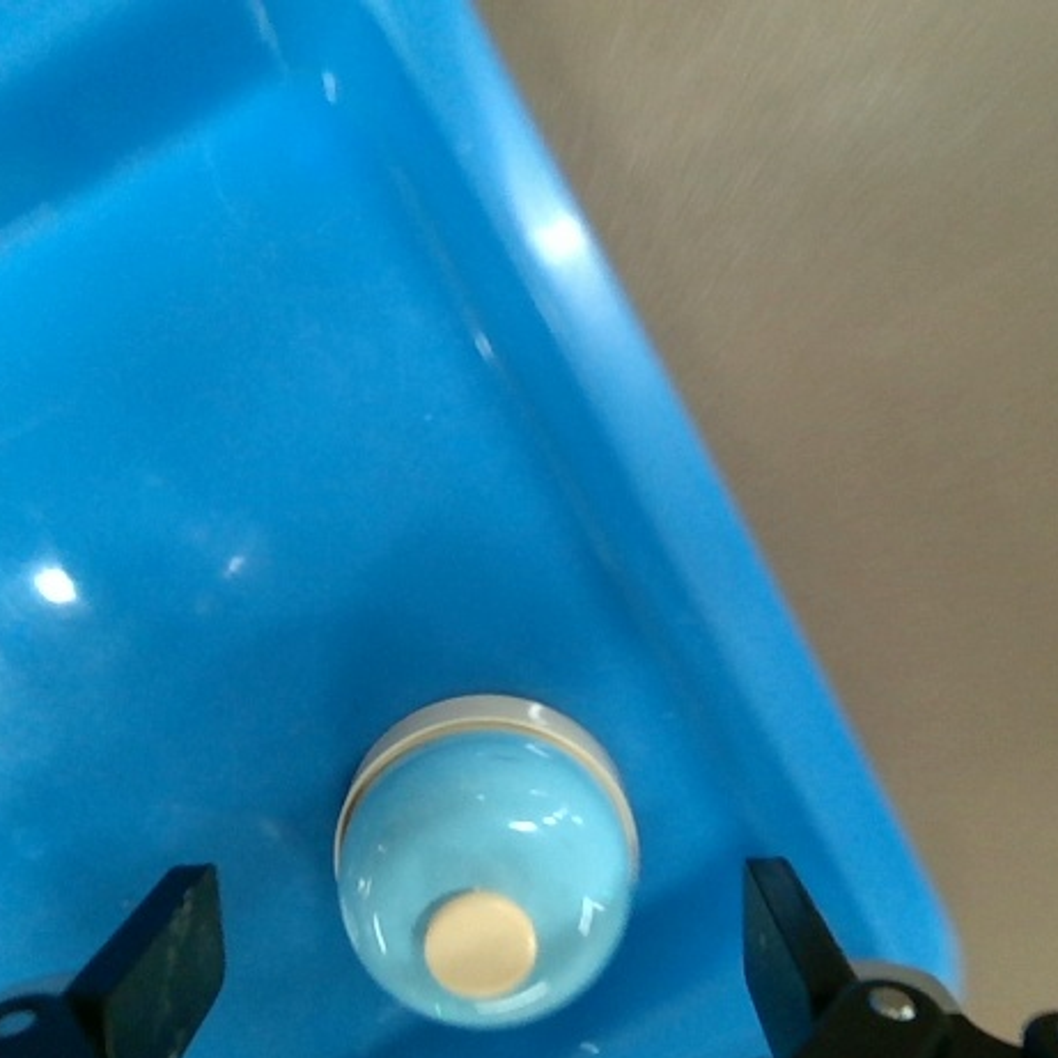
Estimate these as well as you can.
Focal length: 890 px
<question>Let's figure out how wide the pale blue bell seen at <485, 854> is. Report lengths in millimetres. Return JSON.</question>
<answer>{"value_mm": 60}</answer>
